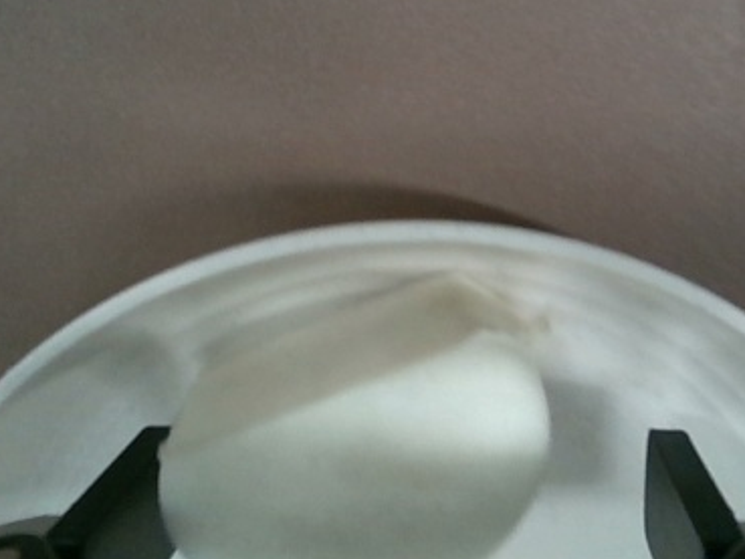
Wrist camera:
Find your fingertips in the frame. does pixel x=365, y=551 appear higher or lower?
lower
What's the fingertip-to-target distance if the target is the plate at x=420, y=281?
0.047 m
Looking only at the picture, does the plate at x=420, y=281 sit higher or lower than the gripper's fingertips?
higher
